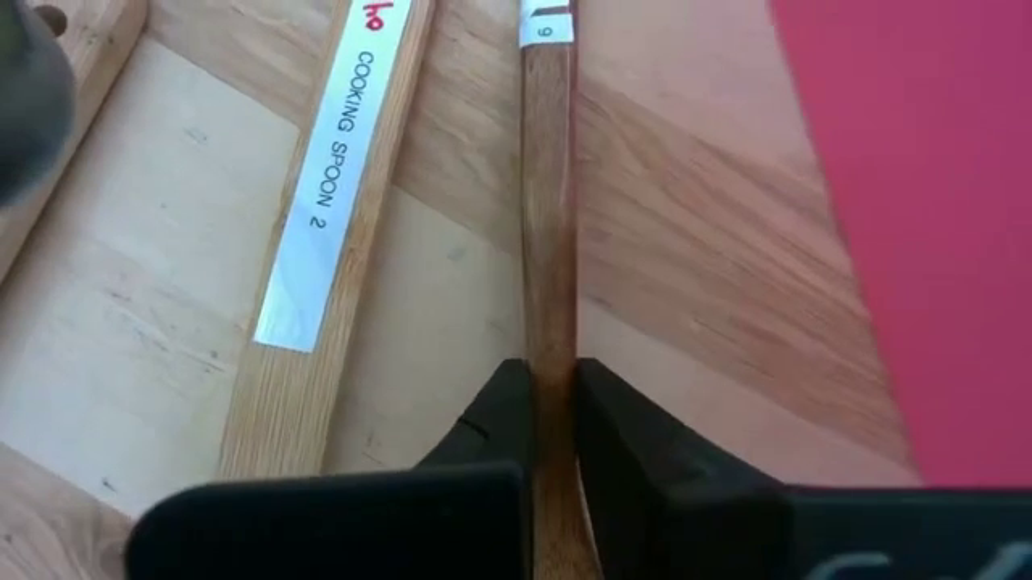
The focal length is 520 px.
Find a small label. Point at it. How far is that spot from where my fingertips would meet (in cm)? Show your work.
Where the fingertips would meet: pixel (567, 386), depth ≈ 11.0 cm
Small label: pixel (287, 327), depth ≈ 10.7 cm
Ahead = object depth - fingertip depth = 10.7 - 11.0 = -0.3 cm
Right of the fingertips ≈ -5.8 cm
Down from the fingertips ≈ -1.2 cm
Distance = sqrt(ahead^2 + right^2 + down^2) = sqrt((-0.3)^2 + (-5.8)^2 + (-1.2)^2) = 5.9 cm
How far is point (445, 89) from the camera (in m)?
0.122
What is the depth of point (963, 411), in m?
0.123
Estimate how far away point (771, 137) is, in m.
0.126
